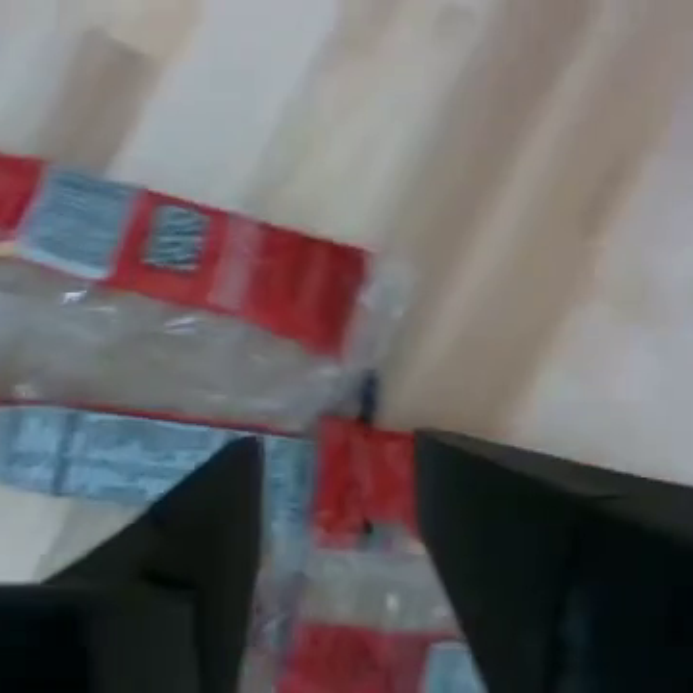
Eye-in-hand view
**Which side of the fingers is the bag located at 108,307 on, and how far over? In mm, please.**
left: 70 millimetres

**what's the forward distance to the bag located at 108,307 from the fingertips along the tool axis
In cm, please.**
11.7 centimetres

